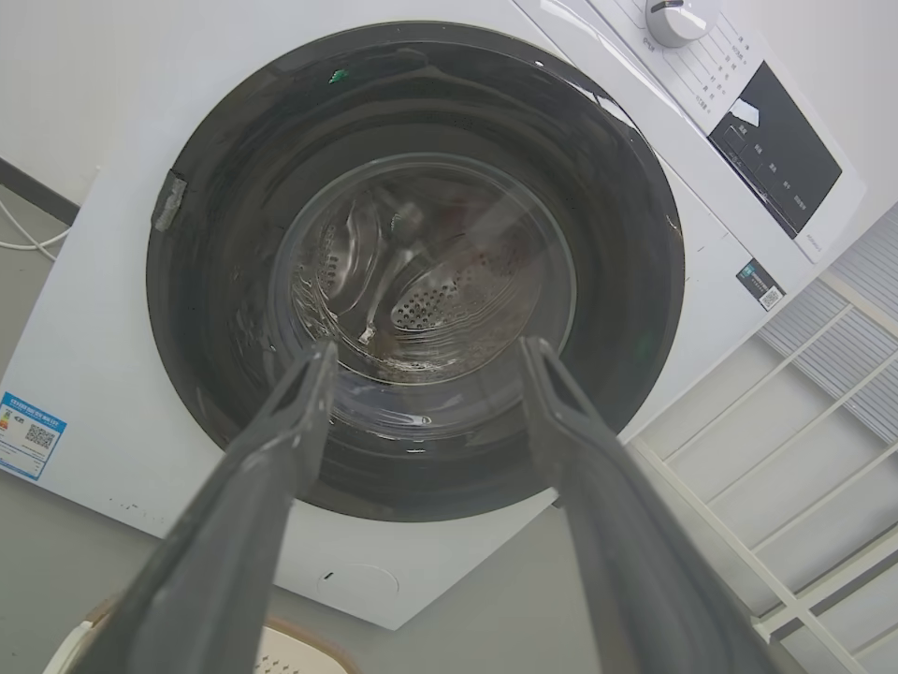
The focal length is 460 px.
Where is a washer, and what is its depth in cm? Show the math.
Pixel: (415, 181)
Opposite edges: (123, 128), (690, 384)
Size in pixels = sqrt((690 - 123)**2 + (384 - 128)**2) = 622 px
Real size ~ 61.3 cm
Distance from the camera = focal length * real size / size in pixels = 460 * 61.3 / 622 = 45.3 cm
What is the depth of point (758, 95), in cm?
41.2
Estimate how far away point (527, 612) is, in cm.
97.7
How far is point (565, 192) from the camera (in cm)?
40.8
